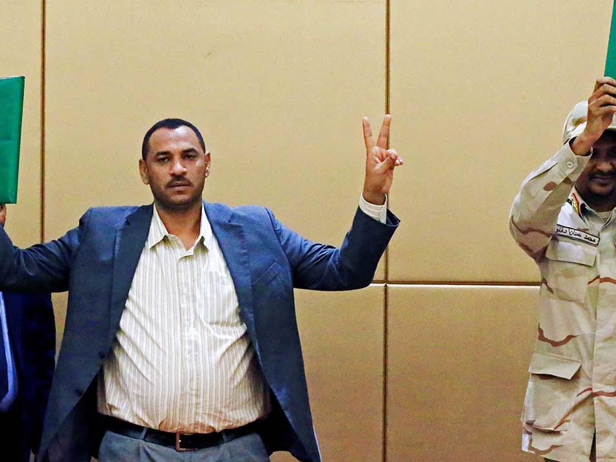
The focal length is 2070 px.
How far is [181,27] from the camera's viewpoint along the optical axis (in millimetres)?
9306

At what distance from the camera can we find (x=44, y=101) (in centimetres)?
935

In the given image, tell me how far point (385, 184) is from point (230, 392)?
32.1 inches

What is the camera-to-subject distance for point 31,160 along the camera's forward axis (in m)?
9.32

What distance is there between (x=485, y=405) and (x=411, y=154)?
3.81 feet

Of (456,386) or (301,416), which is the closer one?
(301,416)

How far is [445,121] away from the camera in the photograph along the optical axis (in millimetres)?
9196

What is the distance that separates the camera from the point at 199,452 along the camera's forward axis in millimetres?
6442

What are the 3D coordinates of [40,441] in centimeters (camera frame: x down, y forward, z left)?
(76, 750, 97)

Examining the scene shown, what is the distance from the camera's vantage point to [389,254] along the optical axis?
9229mm

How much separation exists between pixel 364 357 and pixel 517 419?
727 millimetres

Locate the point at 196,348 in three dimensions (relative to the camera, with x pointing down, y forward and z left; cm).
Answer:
(36, 641, 35)

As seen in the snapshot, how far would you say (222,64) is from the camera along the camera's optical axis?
30.4 feet

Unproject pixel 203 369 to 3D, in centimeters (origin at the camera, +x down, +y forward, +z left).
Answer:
(43, 640, 32)

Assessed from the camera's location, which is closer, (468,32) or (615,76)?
(615,76)

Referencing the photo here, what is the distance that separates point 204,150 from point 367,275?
2.47 feet

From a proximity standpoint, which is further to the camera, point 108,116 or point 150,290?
point 108,116

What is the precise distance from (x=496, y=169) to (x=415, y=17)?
0.77m

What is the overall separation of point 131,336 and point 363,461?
295cm

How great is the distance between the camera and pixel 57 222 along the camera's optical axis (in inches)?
367

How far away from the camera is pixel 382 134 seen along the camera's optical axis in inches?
251
